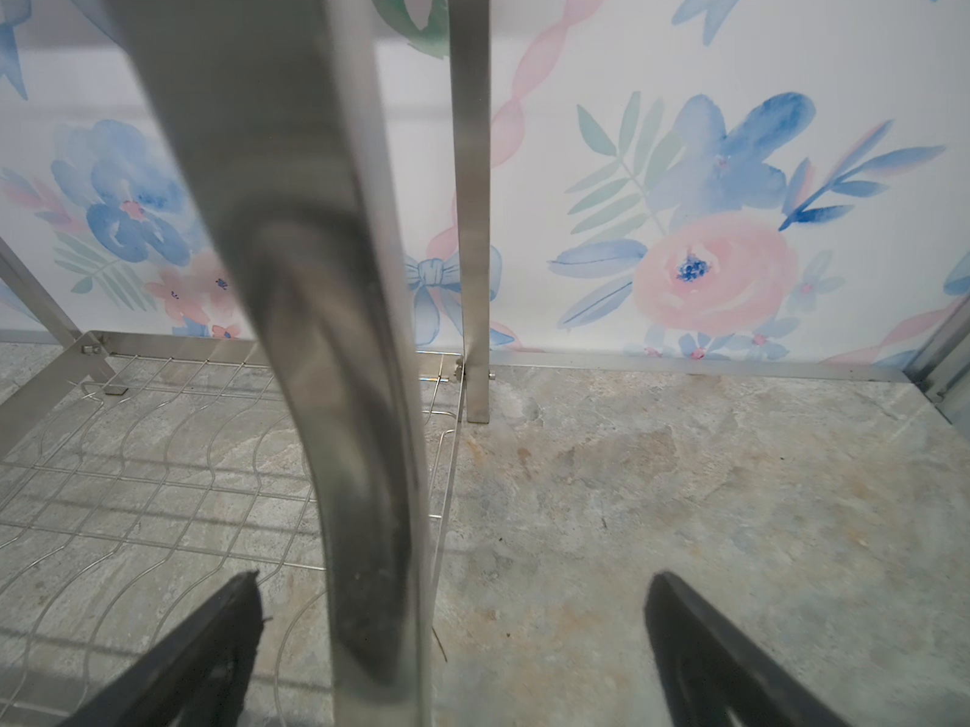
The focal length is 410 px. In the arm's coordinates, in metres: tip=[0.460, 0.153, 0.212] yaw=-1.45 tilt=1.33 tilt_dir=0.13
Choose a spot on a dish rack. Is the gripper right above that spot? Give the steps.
Dish rack: pixel (148, 492)
Going straight down, the gripper lands: below the picture
Gap right in the picture ~ -0.265 m
Gap up in the picture ~ 0.157 m
Picture right, in the arm's axes = (cos(yaw), sin(yaw)) = (cos(-1.45), sin(-1.45)) = (0.121, -0.993)
Picture up, in the arm's axes = (-sin(yaw), cos(yaw)) = (0.993, 0.121)
Move = gap right * picture right + gap up * picture up = -0.265 * (0.121, -0.993) + 0.157 * (0.993, 0.121) = (0.124, 0.282) m
Target = tip + move = (0.460, 0.153) + (0.124, 0.282) = (0.584, 0.435) m
Length of the move = sqrt(0.124**2 + 0.282**2) = 0.308 m
Lined up (within 0.02 m)? 0.308 >= 0.02, so no
